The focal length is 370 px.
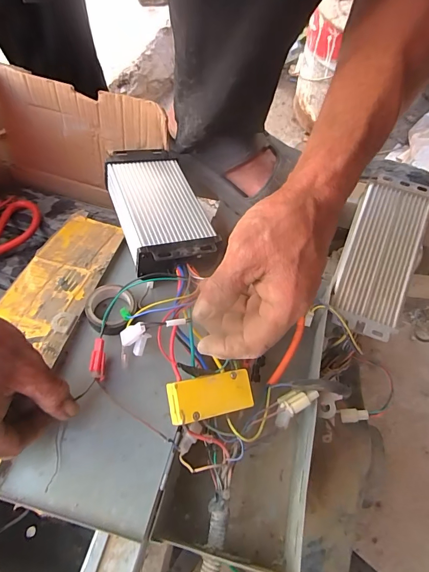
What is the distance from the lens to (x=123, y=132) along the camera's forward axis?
46.3 centimetres

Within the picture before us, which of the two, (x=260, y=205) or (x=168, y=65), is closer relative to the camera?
(x=260, y=205)

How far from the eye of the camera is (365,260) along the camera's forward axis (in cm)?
44.7

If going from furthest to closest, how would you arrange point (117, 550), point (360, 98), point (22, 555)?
point (22, 555)
point (117, 550)
point (360, 98)

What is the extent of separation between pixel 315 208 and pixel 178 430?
230 millimetres

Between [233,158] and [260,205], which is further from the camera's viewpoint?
[233,158]

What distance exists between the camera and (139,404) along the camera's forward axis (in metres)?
0.340

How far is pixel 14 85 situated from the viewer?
45.9 cm

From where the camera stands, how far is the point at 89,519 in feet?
0.958

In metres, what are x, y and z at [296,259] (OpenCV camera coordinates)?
(0.054, -0.018, 0.239)

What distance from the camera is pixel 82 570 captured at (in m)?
0.280

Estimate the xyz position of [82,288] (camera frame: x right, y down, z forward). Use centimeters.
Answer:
(-14.8, 0.3, 41.0)

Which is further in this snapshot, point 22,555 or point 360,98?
point 22,555

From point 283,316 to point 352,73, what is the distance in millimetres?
178

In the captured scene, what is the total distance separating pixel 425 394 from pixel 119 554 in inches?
34.94

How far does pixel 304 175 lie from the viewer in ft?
0.815

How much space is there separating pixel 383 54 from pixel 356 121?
0.167 ft

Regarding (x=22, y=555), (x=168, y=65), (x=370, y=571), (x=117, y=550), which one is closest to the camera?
(x=117, y=550)

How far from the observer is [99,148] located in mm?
487

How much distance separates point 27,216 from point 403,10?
45.8 cm

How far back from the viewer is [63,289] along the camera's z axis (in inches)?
16.16

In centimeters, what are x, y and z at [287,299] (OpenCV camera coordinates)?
(4.9, 0.9, 24.6)

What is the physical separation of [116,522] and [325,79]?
3.482 ft
